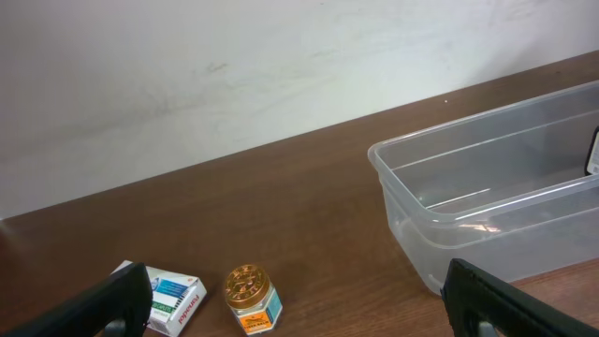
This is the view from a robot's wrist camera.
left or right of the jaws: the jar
Left, that's it.
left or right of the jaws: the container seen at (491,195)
Right, that's it.
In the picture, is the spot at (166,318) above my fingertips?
No.
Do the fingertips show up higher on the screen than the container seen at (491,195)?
No.
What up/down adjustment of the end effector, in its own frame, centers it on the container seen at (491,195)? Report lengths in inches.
It's 4.3 inches down in the gripper's frame.
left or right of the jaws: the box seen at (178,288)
Left, that's it.
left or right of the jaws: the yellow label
Left, that's it.
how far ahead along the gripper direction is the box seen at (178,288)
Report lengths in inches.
Approx. 5.8 inches.
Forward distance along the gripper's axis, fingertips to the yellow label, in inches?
4.2 inches.
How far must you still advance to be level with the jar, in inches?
Around 4.4 inches forward.
